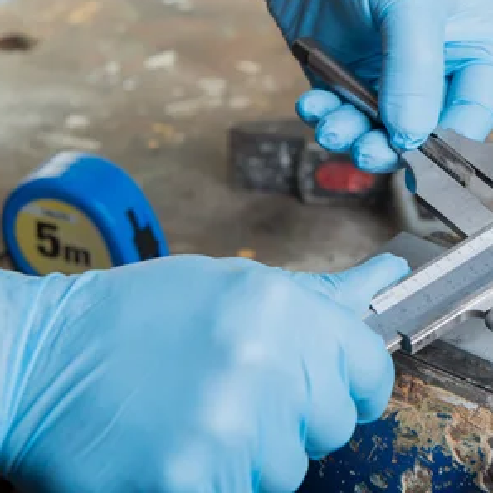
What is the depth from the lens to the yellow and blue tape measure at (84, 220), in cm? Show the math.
Edge pixels: (0, 225), (161, 226)
Real size parallel to the image plane ≈ 7.0 cm
Size in pixels = √((161 - 0)² + (226 - 225)²) = 161 px
Focal length ≈ 2610 px
Depth = focal length · real size / size in pixels = 2610 · 7.0 / 161 = 113.5 cm
